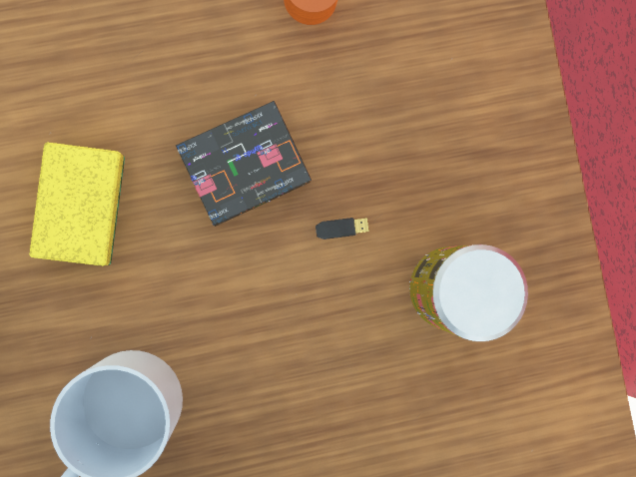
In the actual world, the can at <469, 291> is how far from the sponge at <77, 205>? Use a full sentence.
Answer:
The actual distance between the can at <469, 291> and the sponge at <77, 205> is close to 329 millimetres.
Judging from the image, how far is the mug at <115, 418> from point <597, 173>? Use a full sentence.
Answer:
The vector from the mug at <115, 418> to point <597, 173> has a length of 956 millimetres.
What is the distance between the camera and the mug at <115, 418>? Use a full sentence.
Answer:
Measured from the camera, the mug at <115, 418> is 715 millimetres away.
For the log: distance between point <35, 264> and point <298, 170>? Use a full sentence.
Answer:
The direct distance between point <35, 264> and point <298, 170> works out to 239 millimetres.
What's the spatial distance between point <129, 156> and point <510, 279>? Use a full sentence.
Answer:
The vector from point <129, 156> to point <510, 279> has a length of 340 millimetres.
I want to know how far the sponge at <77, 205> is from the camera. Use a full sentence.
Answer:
As far as I can tell, the sponge at <77, 205> is 695 millimetres from the camera.
